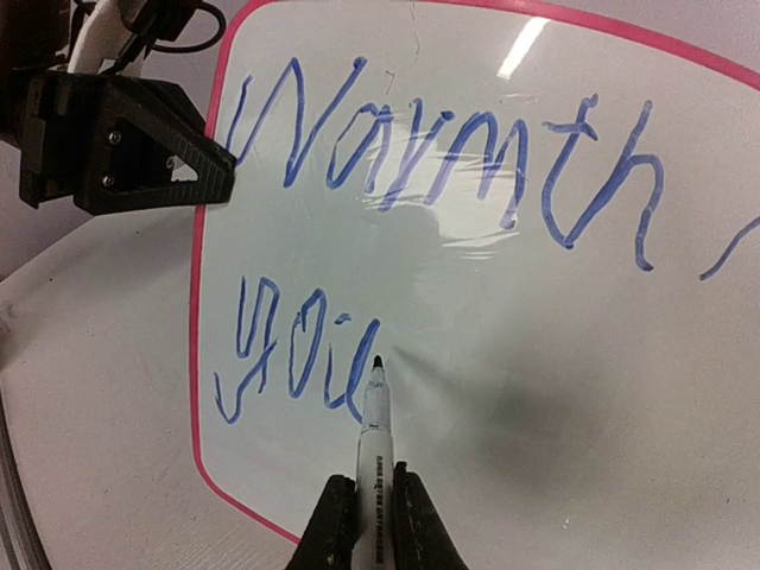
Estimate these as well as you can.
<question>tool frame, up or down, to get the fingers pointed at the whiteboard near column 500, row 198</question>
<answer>Shift up.</answer>
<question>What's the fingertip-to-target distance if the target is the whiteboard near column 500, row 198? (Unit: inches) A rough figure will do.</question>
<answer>Estimated at 4 in.</answer>
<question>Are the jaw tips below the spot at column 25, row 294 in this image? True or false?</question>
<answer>True.</answer>
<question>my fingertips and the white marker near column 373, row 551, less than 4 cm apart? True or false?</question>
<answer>True</answer>
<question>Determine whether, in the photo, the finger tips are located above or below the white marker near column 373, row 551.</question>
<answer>In the photo, the finger tips are above the white marker near column 373, row 551.</answer>
